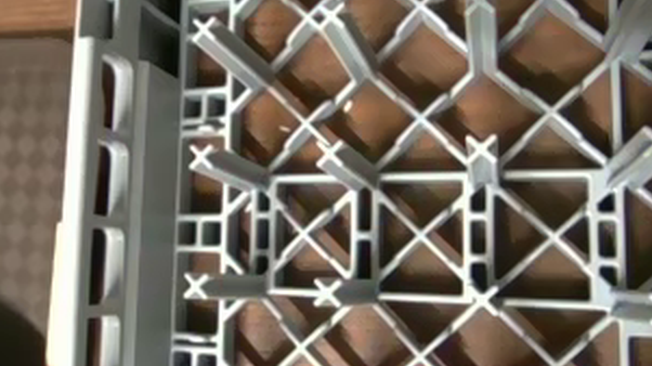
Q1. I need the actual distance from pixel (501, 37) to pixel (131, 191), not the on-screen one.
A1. Roughly 7.3 inches.

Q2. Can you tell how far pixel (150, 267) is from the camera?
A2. Around 13.2 inches.

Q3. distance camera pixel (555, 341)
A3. Roughly 12.7 inches.

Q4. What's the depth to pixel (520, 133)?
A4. The depth is 13.4 inches.

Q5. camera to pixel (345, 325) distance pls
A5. Estimated at 13.5 inches.

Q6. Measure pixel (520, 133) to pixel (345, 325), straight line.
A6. About 4.7 inches.

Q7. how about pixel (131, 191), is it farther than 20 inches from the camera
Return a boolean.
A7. false

